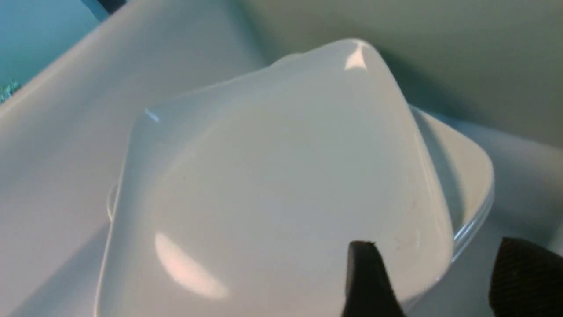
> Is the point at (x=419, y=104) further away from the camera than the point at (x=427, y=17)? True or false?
true
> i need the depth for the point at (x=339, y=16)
~0.344 meters
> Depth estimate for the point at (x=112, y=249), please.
~0.324 meters
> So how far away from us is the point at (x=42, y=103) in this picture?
~0.339 meters
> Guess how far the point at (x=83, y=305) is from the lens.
~0.361 meters
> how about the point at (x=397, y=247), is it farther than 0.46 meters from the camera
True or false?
false
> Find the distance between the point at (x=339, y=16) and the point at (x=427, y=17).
~0.084 meters
